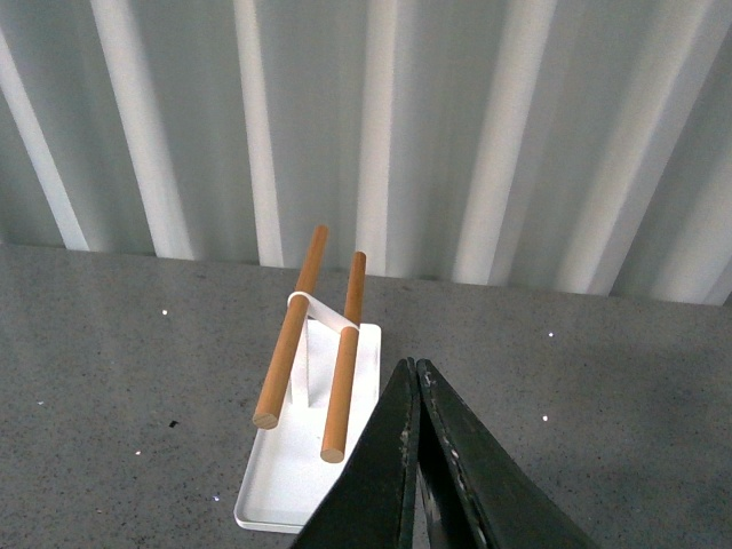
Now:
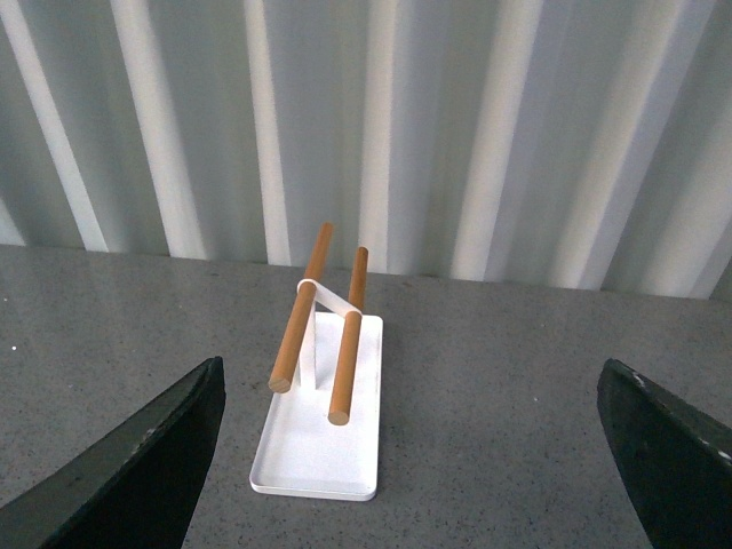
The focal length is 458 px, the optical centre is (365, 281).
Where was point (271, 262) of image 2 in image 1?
[263, 263]
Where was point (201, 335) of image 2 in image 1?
[186, 345]
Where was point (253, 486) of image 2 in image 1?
[238, 521]
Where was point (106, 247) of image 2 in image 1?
[87, 246]
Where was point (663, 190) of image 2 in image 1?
[680, 191]
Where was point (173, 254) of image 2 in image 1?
[158, 254]
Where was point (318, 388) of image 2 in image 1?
[311, 405]
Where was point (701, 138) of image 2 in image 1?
[724, 136]
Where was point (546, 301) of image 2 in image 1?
[553, 307]
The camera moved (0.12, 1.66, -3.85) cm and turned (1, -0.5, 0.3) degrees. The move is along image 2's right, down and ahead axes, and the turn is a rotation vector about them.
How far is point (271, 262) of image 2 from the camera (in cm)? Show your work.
Match in image 1: (263, 263)
Lens distortion: small
Without the rotation = (263, 263) rotated by (-1, 0.5, -0.3) degrees = (267, 272)
Shift in y = 272 - 262 = 10 px
Pixels from centre = 272 - 281 = -9 px
Depth = (focal length · move down - pixels from centre · move ahead) / shift = (458 · 1.66 - (-9) · (-3.85)) / 10 = (760.28 - 34.65) / 10 = 725.63 / 10 = 72.6 cm
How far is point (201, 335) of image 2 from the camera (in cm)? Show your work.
Match in image 1: (186, 345)
Lens distortion: small
Without the rotation = (186, 345) rotated by (-1, 0.5, -0.3) degrees = (190, 354)
Shift in y = 354 - 335 = 19 px
Pixels from centre = 354 - 281 = 73 px
Depth = (focal length · move down - pixels from centre · move ahead) / shift = (458 · 1.66 - 73 · (-3.85)) / 19 = (760.28 - (-281.05)) / 19 = 1041.33 / 19 = 54.8 cm
